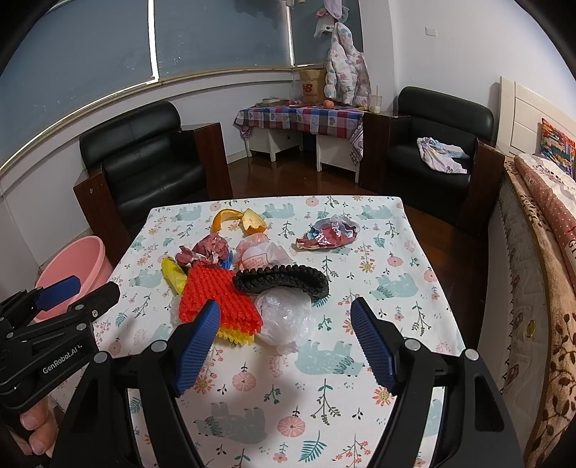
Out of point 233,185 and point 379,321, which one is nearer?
point 379,321

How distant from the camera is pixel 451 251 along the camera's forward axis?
931mm

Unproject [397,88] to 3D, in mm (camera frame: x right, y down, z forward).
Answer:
(933, -1321, 1349)

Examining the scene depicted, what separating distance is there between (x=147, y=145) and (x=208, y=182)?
23.64 inches

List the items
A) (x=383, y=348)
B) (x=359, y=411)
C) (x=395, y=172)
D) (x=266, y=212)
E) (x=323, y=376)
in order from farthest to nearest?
(x=395, y=172)
(x=266, y=212)
(x=323, y=376)
(x=359, y=411)
(x=383, y=348)

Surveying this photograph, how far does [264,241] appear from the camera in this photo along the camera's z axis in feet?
0.961

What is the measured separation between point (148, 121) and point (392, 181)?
1.733m

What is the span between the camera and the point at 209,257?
21.6cm

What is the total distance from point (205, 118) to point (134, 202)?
1.186m

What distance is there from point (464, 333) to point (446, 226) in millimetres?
719

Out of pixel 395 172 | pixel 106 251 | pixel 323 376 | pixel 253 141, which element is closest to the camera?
pixel 323 376

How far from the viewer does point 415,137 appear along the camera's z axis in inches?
50.49

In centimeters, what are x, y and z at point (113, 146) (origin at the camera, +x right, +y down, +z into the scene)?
(-117.4, -66.5, 105.2)

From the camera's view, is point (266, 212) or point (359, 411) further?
point (266, 212)

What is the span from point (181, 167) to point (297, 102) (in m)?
1.306

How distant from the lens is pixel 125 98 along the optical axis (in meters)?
1.038

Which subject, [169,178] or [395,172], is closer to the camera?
[169,178]

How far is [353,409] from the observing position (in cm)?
14.8

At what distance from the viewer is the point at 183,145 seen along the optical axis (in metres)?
1.175

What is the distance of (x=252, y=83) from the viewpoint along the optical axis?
179.9 centimetres

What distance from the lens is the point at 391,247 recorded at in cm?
30.2

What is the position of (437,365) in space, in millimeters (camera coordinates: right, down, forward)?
(59, 47, 62)

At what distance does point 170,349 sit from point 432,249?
1.194 meters
